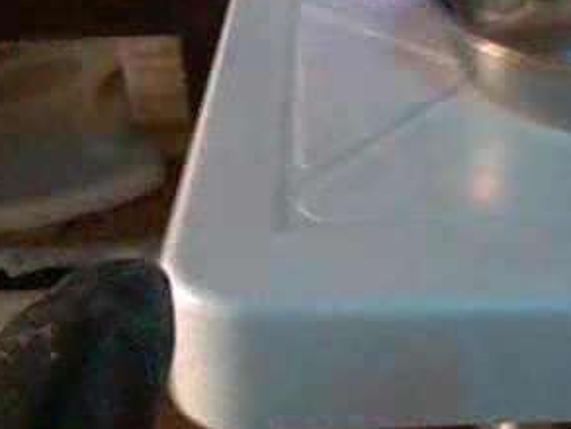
At what distance from the camera does the spot at 270,238 appear in millimetres? No need to be exact. Say it as you would aloud.
Answer:
one hundred ninety-nine millimetres
Checking: how far is the spot at 503,83 from my camera right now in millimetres? No need to be exact. Say it as you would aloud.
Answer:
two hundred forty-nine millimetres
Say the depth of the spot at 257,361. In millimetres, please. No need to be exact. Say it as you would aloud.
Answer:
one hundred eighty-four millimetres
distance the spot at 257,361 and the spot at 270,238
In millimetres, please. No need to be exact. Say it as you would aloud.
Answer:
thirty-two millimetres
Tell me if the spot at 411,286 is farther away than the spot at 47,179. Yes or no?
Answer:
no
Do you think the spot at 100,373 or the spot at 354,38 is closer to the camera?
Answer:
the spot at 100,373
If you measured straight from the spot at 503,83 to the spot at 354,38 with a ruler, what would you get in millimetres? No need to be exact. Say it as you would aloud.
Answer:
seventy-eight millimetres
